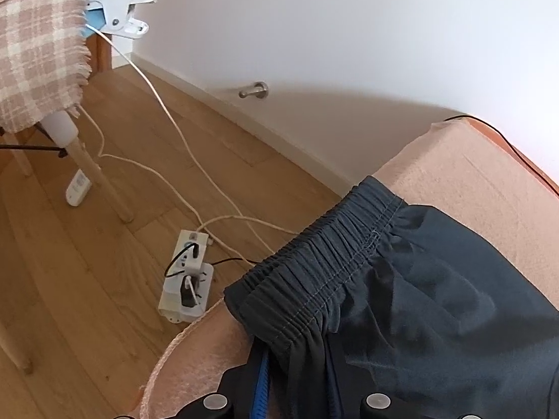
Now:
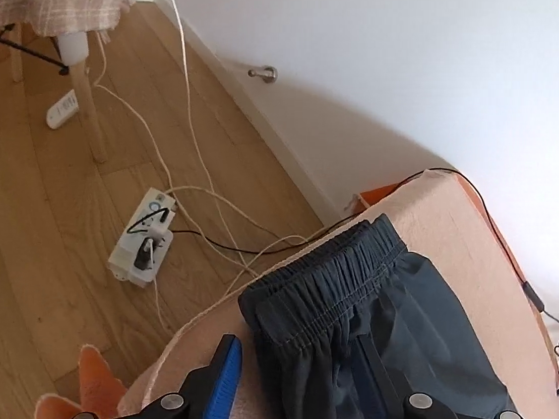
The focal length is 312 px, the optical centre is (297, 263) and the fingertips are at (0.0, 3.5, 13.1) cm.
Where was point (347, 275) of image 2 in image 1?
[328, 255]
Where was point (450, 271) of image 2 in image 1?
[477, 215]
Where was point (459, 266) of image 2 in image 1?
[488, 207]
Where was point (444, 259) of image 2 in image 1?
[468, 204]
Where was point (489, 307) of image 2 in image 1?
[535, 242]
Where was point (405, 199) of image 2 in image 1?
[408, 157]
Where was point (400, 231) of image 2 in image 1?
[403, 188]
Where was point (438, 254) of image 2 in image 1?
[459, 201]
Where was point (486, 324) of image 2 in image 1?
[536, 260]
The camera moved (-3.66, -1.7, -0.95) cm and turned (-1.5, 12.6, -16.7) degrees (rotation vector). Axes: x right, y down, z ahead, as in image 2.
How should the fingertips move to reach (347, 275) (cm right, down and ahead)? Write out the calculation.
Match in image 1: (328, 255)
Lens distortion: small
With the camera's turn undone = (328, 255) rotated by (1.5, -12.6, 16.7) degrees = (262, 246)
Parallax in x = 262 - 347 = -85 px
Pixels from centre = 262 - 297 = -35 px
Depth = (focal length * move right - pixels from centre * move ahead) / parallax = (312 * (-3.66) - (-35) * (-0.95)) / (-85) = (-1141.92 - 33.25) / (-85) = -1175.17 / (-85) = 13.8 cm
Right of the camera = (x - centre x) * depth / focal length = (347 - 297) * 13.8 / 312 = 2.2 cm
Down from the camera = (y - centre y) * depth / focal length = (275 - 263) * 13.8 / 312 = 0.5 cm
From the fingertips = (right, down, depth) - fingertips = (2.2, 0.5, 13.8) - (0.0, 3.5, 13.1) = (2.2, -3.0, 0.7) cm
Would closing now pinch that exact spot? no
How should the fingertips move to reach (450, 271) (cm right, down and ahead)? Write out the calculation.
Match in image 1: (477, 215)
Lens distortion: too large to triangulate
Depth ~ 26.5 cm
Right of the camera ~ 14.3 cm
Down from the camera ~ 0.7 cm
From the fingertips = (right, down, depth) - fingertips = (14.3, 0.7, 26.5) - (0.0, 3.5, 13.1) = (14.3, -2.8, 13.4) cm
Would closing now pinch that exact spot? no
